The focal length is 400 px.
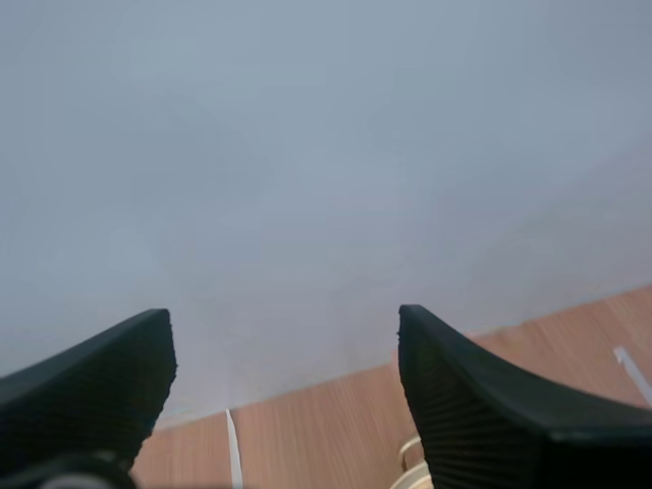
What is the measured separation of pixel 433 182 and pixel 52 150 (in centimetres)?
19.3

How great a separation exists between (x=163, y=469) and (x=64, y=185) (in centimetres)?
42.4

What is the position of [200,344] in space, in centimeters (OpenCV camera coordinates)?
(-11.0, 8.4, 32.7)

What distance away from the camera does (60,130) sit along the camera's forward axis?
0.528 feet

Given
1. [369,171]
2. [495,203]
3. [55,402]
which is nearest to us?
[55,402]

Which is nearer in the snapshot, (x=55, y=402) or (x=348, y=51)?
(x=55, y=402)

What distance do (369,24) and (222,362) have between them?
0.31m

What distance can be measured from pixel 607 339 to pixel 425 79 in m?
0.42

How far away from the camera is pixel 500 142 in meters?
0.22

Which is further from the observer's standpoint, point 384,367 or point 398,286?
point 384,367

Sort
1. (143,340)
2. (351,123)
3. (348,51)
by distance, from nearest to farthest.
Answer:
(143,340)
(348,51)
(351,123)

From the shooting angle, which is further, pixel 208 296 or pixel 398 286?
pixel 398 286

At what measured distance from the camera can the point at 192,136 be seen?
0.18m

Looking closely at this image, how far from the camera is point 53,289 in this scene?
0.768ft

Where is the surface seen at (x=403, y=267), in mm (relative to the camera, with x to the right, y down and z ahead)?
(54, 19, 305)

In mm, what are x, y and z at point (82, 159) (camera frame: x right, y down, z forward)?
(-111, -37, 173)

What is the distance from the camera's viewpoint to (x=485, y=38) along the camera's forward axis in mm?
172

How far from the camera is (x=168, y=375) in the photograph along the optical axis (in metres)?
0.11

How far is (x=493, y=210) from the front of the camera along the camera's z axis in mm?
273

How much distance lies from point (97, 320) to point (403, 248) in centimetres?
21.7

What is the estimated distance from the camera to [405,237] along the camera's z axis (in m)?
0.28

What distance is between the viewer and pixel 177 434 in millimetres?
491

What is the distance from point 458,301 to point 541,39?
0.808ft
